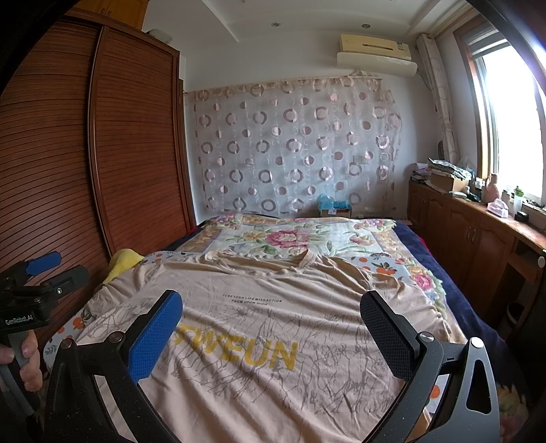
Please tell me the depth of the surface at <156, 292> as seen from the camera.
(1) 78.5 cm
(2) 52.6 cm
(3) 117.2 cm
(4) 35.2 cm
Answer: 4
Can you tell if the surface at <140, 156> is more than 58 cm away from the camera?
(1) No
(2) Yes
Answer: 2
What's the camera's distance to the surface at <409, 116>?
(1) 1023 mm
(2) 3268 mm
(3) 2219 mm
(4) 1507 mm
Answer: 4
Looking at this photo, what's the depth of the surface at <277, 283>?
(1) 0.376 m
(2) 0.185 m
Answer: 1
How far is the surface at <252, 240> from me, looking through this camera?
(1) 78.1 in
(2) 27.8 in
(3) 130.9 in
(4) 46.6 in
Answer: 4
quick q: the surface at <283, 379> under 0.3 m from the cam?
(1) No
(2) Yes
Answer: 2
